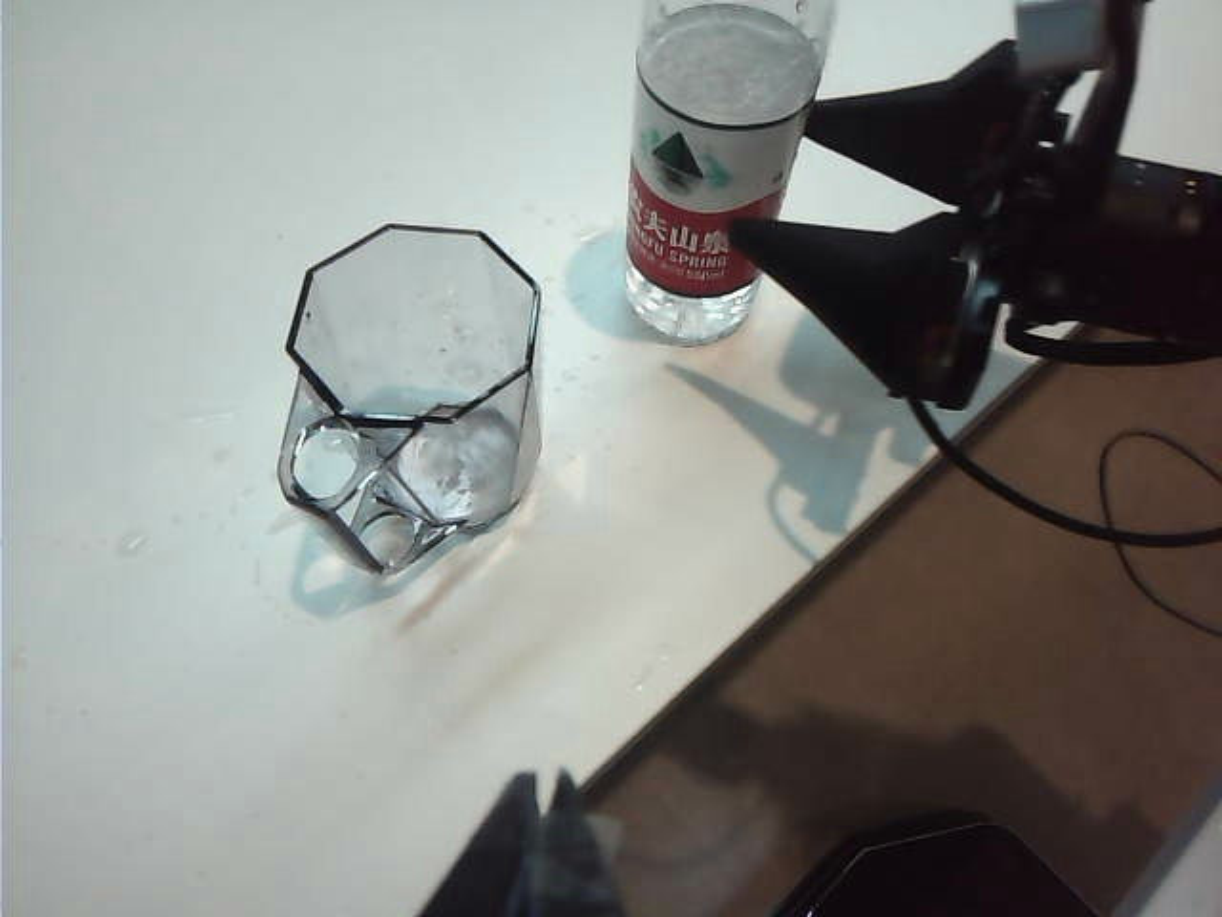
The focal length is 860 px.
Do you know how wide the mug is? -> Roughly 7.9cm.
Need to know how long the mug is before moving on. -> Roughly 13.2cm.
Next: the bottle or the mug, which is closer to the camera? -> The bottle.
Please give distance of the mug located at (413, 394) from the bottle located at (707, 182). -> Roughly 15.5cm.
